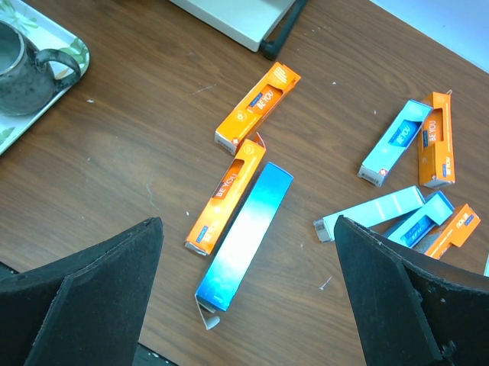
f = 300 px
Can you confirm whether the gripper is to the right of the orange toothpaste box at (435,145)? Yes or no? no
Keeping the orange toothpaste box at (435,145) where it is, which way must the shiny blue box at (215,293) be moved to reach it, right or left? right
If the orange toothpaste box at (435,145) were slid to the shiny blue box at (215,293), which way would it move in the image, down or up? down
